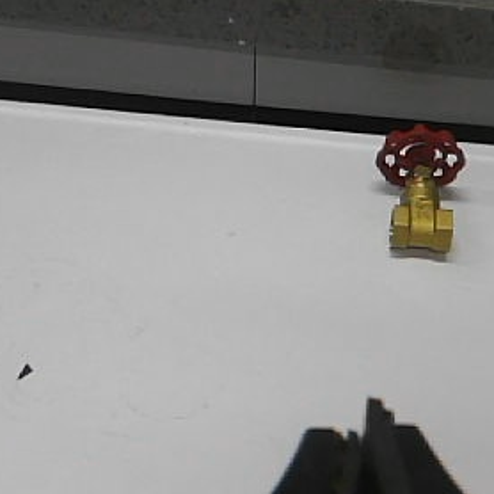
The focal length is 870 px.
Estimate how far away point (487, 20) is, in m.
0.520
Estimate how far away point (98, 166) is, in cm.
52.8
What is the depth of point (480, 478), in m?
0.385
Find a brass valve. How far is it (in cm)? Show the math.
Location: (422, 159)
Edges: (414, 245), (423, 127)
Span in pixels = √((423 − 414)² + (245 − 127)²) = 118 px
Actual span ≈ 7.0 cm
Depth = focal length × actual span ÷ span in pixels = 870 × 7.0 ÷ 118 = 51.6 cm
